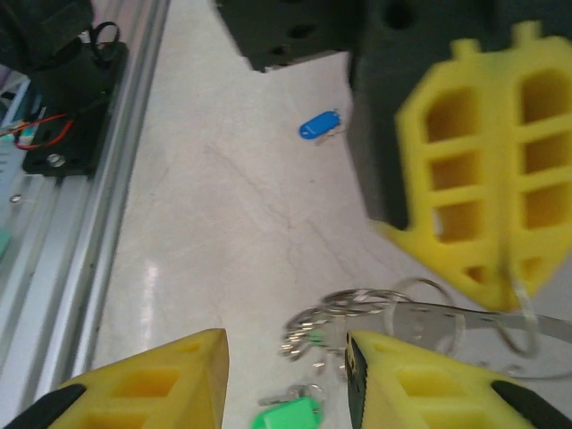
Measured from the fingertips, the green key at pixel x=300, y=413 is 0.172 metres away.
Measured from the fingertips, the blue key at pixel x=324, y=122 is 0.306 metres away.
